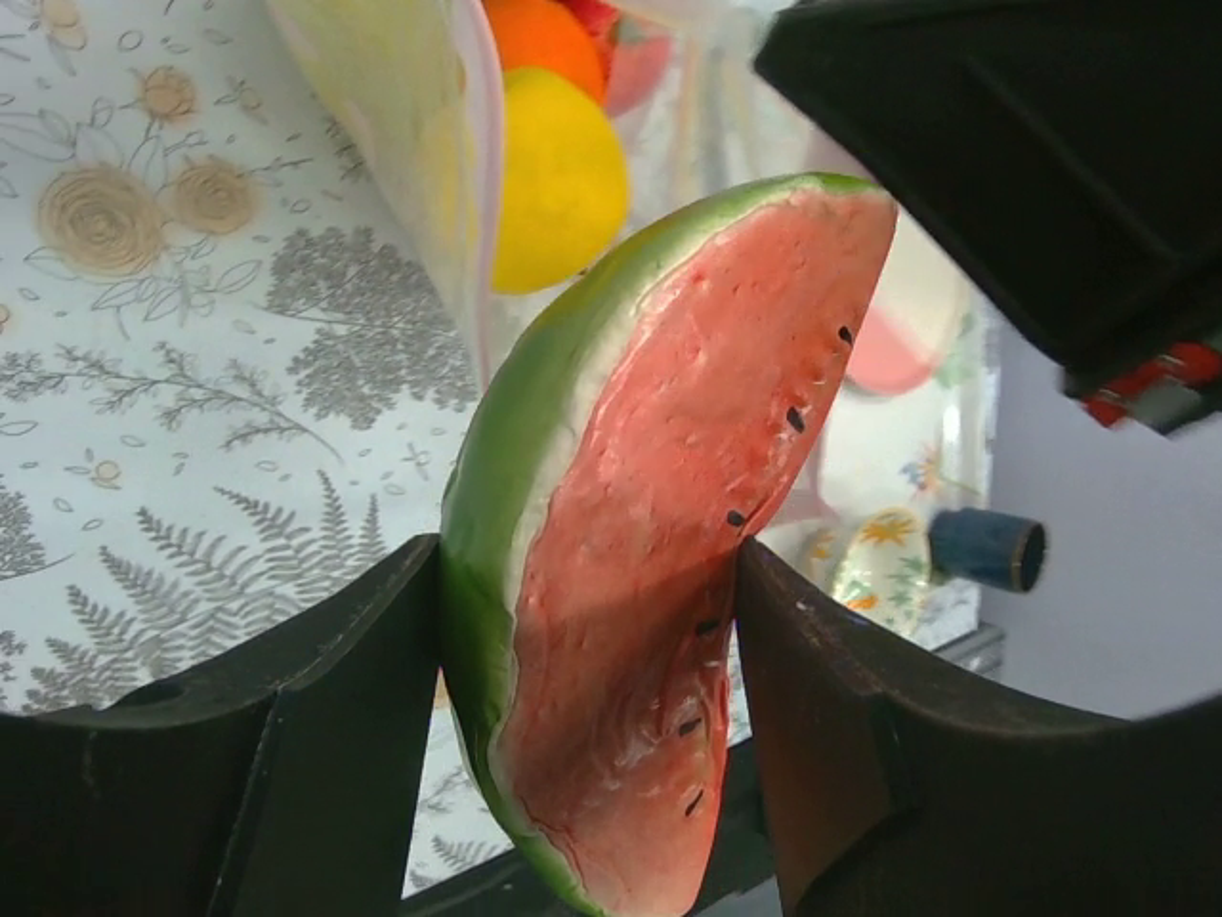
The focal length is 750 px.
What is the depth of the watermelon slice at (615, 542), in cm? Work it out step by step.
Actual span ≈ 11.3 cm
Endpoints: (524, 852), (719, 193)
Span in the image = √((719 - 524)² + (852 - 193)²) = 687 px
Depth = focal length × actual span / span in the image = 750 × 11.3 / 687 = 12.3 cm
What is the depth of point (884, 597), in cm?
62.9
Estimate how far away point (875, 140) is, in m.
0.137
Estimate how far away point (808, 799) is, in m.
0.092
